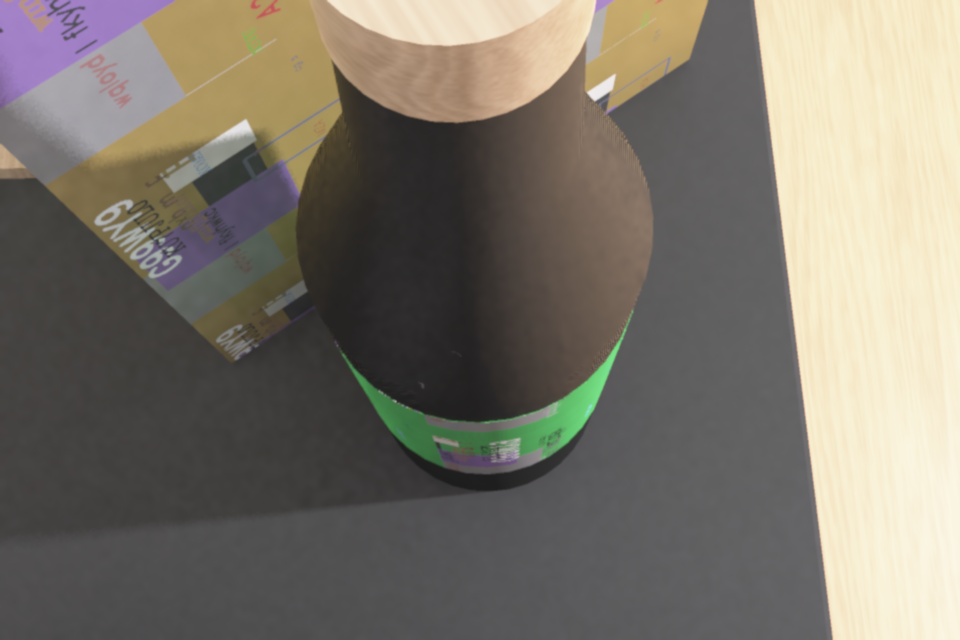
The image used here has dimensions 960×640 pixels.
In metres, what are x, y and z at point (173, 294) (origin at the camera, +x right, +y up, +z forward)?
(-0.069, 0.006, 0.272)

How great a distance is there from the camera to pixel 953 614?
2.993ft

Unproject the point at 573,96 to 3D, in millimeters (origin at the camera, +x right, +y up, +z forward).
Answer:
(11, 26, 138)

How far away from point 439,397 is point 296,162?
0.080 metres

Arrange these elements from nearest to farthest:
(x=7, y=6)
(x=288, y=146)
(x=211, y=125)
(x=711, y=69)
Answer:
1. (x=7, y=6)
2. (x=211, y=125)
3. (x=288, y=146)
4. (x=711, y=69)

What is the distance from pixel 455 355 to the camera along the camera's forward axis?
184 millimetres

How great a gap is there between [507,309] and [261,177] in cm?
9.4

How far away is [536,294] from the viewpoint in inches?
6.84

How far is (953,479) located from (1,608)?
2.596 feet

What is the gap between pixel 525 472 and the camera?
0.989 feet

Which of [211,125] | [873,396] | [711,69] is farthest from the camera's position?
[873,396]

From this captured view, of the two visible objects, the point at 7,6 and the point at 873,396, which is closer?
the point at 7,6

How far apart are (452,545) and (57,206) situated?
0.152m

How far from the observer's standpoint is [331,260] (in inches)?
7.24

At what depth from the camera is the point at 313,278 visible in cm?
19.4

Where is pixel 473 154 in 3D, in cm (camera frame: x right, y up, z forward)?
(-0.1, 1.8, 13.4)

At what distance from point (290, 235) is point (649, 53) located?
11.6cm

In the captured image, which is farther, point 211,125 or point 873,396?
point 873,396

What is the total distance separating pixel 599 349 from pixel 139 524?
0.181 metres

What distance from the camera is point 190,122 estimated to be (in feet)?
0.699

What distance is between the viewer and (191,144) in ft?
0.721

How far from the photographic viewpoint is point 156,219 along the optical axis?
0.236 meters

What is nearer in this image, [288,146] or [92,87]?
[92,87]
